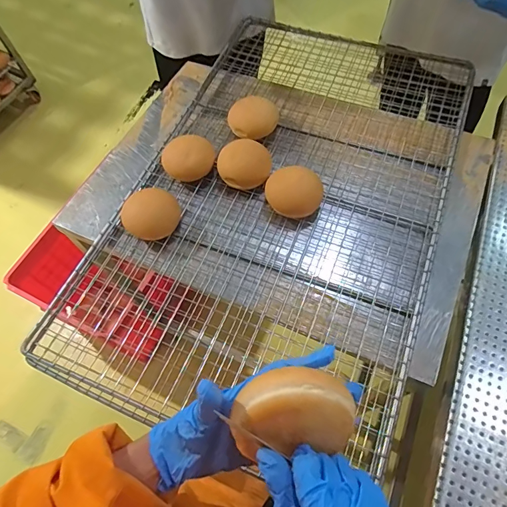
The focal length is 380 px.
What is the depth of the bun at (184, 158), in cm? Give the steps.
Endpoints: (160, 158), (215, 158)
Real span ≈ 10.4 cm
Apparent span = 215 − 160 = 55 px
Distance from the camera = focal length × real span / apparent span = 380 × 10.4 / 55 = 71.9 cm
